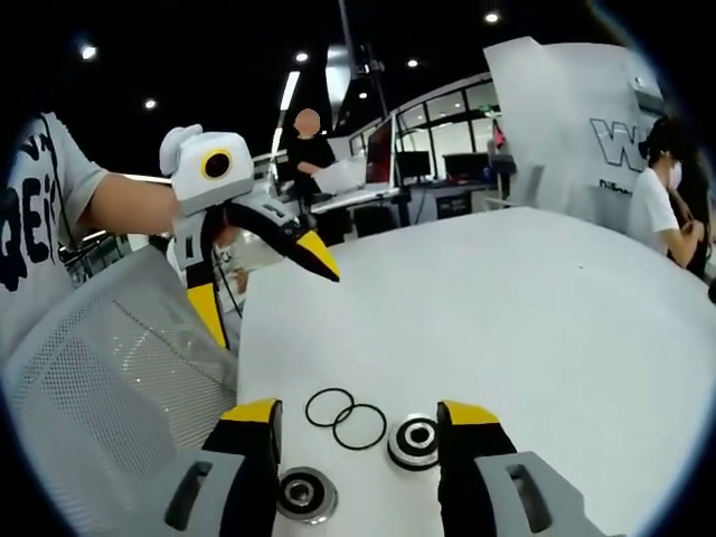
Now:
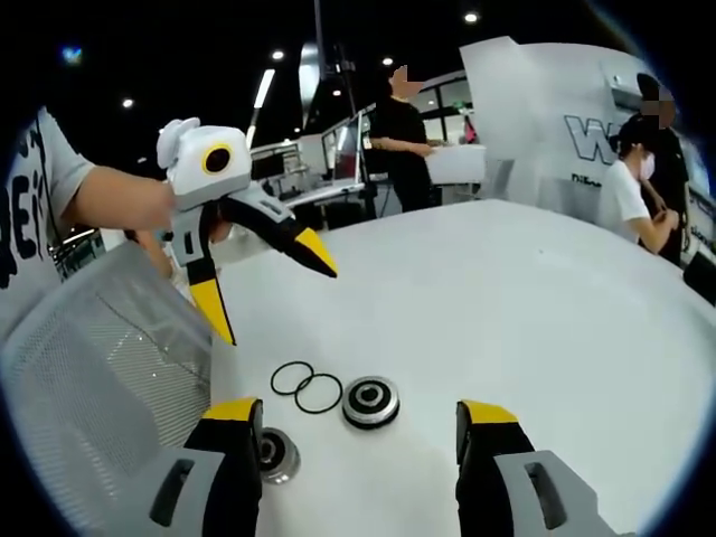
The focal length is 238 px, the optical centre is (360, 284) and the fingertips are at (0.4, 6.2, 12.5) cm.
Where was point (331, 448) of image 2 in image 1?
[373, 488]
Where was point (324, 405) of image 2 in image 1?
[367, 441]
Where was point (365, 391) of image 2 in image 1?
[415, 430]
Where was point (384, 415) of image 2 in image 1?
[433, 457]
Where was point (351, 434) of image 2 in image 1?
[397, 476]
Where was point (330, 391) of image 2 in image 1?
[373, 424]
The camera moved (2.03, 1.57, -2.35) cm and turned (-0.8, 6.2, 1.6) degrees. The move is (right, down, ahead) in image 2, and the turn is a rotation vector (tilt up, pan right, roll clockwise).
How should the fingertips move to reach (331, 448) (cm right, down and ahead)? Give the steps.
Match in image 1: (373, 488)
Lens distortion: too large to triangulate
Estimated depth ~ 13.7 cm
Right of the camera ~ -2.0 cm
Down from the camera ~ 11.5 cm
From the fingertips = (right, down, depth) - fingertips = (-2.0, 11.5, 13.7) - (0.4, 6.2, 12.5) = (-2.4, 5.3, 1.2) cm
Would closing now pinch that exact spot? no
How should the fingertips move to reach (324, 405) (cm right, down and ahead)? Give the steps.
Match in image 1: (367, 441)
Lens distortion: too large to triangulate
Estimated depth ~ 17.1 cm
Right of the camera ~ -2.8 cm
Down from the camera ~ 9.7 cm
From the fingertips = (right, down, depth) - fingertips = (-2.8, 9.7, 17.1) - (0.4, 6.2, 12.5) = (-3.2, 3.5, 4.6) cm
Would closing now pinch that exact spot? no
